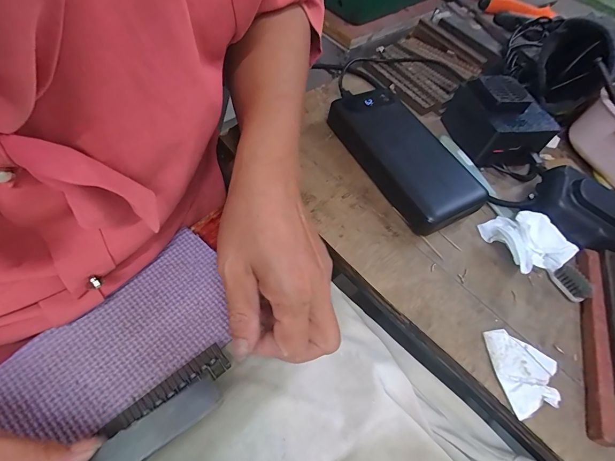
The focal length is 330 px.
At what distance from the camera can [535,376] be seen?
21.7 cm

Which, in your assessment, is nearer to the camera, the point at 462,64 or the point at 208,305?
the point at 208,305

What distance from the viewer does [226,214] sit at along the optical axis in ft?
0.663

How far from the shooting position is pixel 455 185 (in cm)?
27.7

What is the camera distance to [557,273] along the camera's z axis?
26.1cm

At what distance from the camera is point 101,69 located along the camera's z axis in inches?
6.01

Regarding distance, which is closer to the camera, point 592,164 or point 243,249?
point 243,249

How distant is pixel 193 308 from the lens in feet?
0.804

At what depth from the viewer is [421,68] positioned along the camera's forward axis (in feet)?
1.282

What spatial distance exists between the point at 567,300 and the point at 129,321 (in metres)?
0.332

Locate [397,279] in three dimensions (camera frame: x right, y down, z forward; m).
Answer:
(0.069, 0.038, 0.252)

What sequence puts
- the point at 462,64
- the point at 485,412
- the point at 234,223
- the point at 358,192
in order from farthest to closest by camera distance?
1. the point at 462,64
2. the point at 358,192
3. the point at 485,412
4. the point at 234,223

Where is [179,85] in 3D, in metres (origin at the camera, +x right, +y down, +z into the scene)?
(-0.071, -0.081, 0.183)

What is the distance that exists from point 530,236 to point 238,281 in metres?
0.234

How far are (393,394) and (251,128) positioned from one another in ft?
0.652

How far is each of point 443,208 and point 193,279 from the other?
207mm

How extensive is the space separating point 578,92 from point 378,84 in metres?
0.210

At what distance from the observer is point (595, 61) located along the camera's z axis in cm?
31.7

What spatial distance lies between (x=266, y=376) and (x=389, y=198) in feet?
0.575

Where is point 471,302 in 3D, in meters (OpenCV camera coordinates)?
(0.124, 0.054, 0.248)

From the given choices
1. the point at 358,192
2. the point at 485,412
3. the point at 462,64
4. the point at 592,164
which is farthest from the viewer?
the point at 462,64

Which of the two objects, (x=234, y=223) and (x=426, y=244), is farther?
(x=426, y=244)

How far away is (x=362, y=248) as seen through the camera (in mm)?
261
